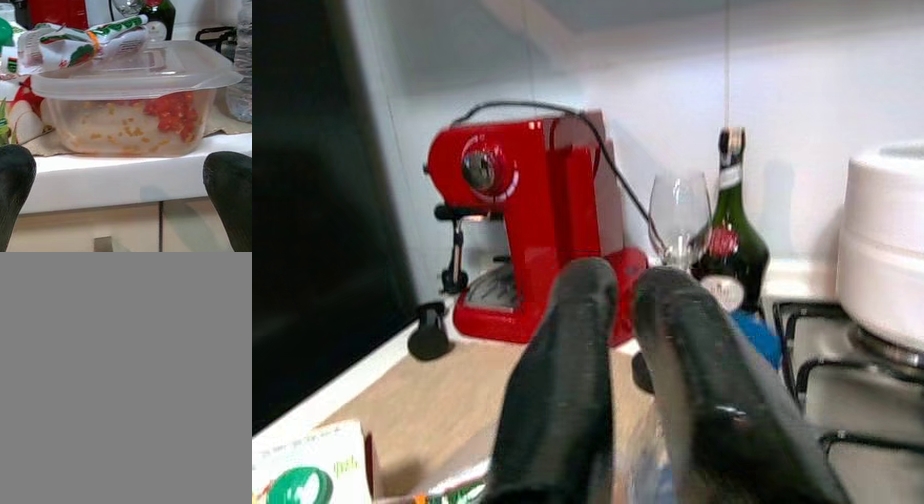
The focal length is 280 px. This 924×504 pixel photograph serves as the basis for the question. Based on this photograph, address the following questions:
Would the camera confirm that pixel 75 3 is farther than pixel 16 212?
Yes

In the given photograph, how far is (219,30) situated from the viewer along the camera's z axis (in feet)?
1.993

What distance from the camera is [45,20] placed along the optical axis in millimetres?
499

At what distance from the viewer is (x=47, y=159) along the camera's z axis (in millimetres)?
202

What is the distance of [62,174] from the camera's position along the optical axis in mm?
192

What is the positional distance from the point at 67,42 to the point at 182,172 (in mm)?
122

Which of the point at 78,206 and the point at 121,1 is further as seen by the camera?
the point at 121,1

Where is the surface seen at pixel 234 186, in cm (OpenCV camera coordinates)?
(3.2, 1.8, 8.6)

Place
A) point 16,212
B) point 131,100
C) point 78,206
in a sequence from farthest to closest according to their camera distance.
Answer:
point 78,206 > point 131,100 > point 16,212

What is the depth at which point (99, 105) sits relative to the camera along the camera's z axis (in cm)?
17.3

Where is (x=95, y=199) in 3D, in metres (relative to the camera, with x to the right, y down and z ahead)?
(-0.022, 0.054, 0.202)

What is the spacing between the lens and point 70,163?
196 millimetres

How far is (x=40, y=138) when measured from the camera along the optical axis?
0.732 feet

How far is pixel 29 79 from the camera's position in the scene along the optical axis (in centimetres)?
20.4

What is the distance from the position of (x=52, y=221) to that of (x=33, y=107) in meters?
0.094

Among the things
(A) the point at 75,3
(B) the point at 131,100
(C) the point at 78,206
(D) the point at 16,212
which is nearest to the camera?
(D) the point at 16,212

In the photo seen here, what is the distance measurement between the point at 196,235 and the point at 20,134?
6.92 inches

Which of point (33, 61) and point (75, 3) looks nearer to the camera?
point (33, 61)

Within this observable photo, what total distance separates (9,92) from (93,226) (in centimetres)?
12.8

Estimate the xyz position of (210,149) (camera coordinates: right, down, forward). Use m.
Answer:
(0.062, 0.018, 0.215)

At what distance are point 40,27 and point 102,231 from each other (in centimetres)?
16.8

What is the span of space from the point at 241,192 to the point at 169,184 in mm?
127

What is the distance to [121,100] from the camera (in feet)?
0.560
